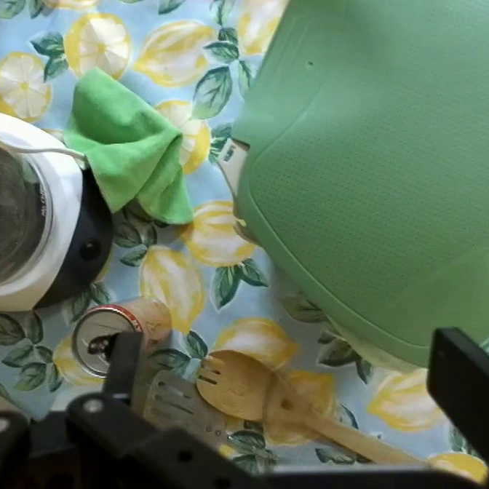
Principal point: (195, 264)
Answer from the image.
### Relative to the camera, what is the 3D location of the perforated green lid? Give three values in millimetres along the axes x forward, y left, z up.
(297, -132, 81)

